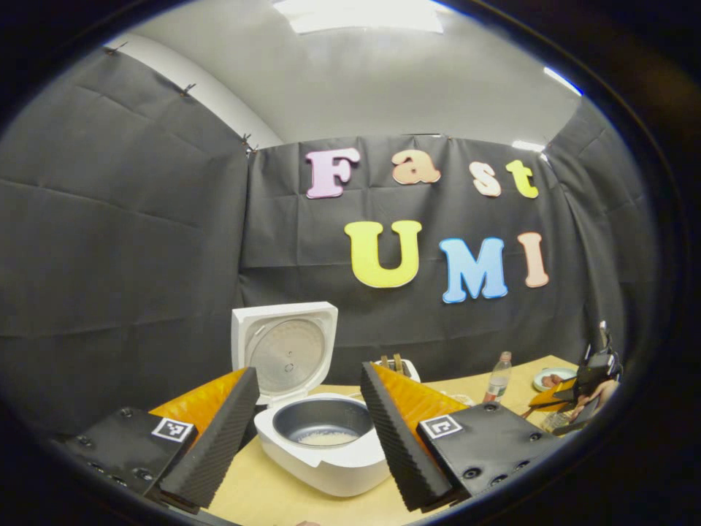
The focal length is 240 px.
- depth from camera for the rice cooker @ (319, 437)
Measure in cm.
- 42.0 cm
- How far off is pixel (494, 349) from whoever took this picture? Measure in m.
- 0.879 m
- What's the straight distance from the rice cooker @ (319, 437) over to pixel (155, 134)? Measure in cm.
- 127.9 cm
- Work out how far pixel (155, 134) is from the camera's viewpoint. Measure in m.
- 0.530 m
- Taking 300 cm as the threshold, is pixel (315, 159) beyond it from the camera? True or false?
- false
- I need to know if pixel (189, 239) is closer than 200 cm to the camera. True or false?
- true
